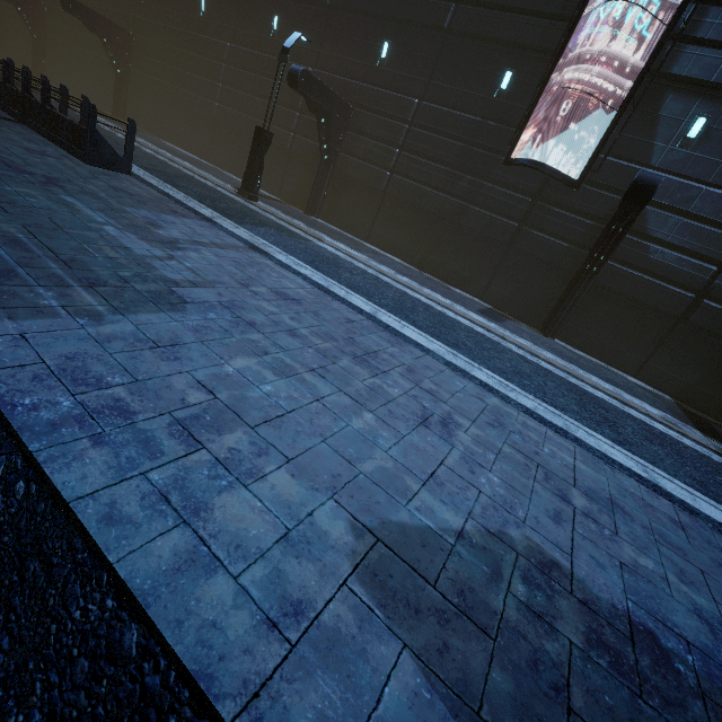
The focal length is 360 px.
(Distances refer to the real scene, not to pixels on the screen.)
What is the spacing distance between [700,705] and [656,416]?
8088mm

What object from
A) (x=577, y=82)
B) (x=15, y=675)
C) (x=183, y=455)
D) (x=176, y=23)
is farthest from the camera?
(x=176, y=23)

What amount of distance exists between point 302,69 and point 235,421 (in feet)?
49.6

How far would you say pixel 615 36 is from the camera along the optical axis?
444 inches

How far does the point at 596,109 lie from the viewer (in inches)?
472

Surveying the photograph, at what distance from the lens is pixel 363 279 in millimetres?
9414

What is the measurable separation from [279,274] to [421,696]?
6.26 metres

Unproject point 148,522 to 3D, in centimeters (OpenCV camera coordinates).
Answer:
(-110, 84, 187)

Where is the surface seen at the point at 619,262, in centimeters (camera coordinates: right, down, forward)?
(880, -336, 1227)

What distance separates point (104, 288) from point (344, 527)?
351cm

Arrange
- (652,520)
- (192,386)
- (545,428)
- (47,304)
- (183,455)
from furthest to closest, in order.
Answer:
(545,428)
(652,520)
(47,304)
(192,386)
(183,455)

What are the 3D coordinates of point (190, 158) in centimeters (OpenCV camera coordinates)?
(-917, -1086, 1936)

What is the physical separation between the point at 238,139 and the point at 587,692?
24.3 meters

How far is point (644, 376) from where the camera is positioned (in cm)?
1248

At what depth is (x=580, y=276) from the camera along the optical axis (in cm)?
1252

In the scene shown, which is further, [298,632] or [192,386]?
[192,386]

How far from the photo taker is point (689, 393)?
39.2 feet

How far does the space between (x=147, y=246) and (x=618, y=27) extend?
15.4 meters

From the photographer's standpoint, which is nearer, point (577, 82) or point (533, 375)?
point (533, 375)

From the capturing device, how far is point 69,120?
8633mm

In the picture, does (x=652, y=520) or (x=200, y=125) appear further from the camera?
(x=200, y=125)

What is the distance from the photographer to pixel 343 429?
3262mm

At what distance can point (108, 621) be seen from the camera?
1.62 m
